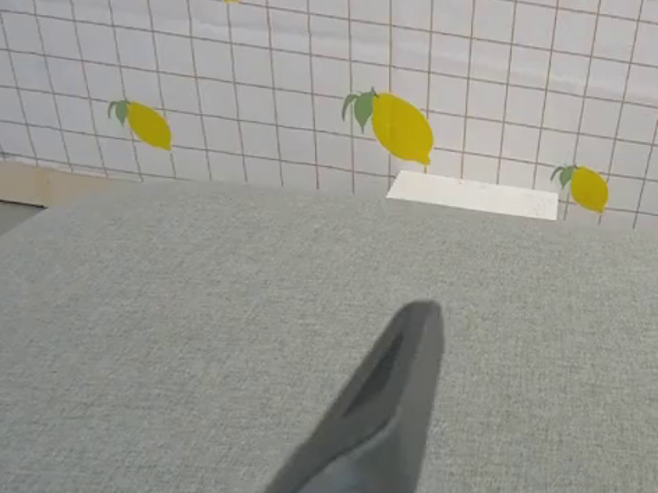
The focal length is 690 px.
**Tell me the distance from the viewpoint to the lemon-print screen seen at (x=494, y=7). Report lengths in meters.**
Close to 0.802 m.

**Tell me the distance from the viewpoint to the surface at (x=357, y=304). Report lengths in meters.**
Close to 0.332 m.

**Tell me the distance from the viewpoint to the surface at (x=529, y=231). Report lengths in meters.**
Close to 0.384 m.

